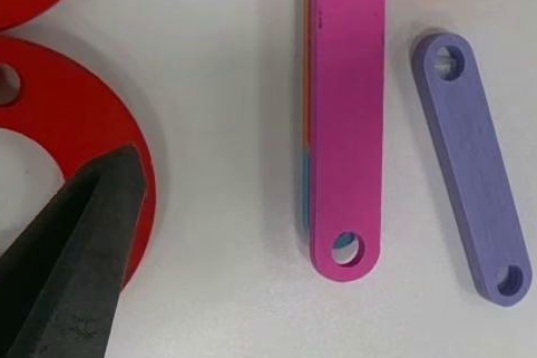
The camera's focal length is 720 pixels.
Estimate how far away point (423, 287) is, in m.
0.220
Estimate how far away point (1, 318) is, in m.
0.083
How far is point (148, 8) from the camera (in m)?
0.174
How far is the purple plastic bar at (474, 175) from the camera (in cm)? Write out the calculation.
Physical size ≈ 8.6 cm
Edges: (436, 35), (511, 305)
Apparent size = √((511 − 436)² + (305 − 35)²) = 280 px
Depth = focal length × physical size / apparent size = 720 × 8.6 / 280 = 22.1 cm
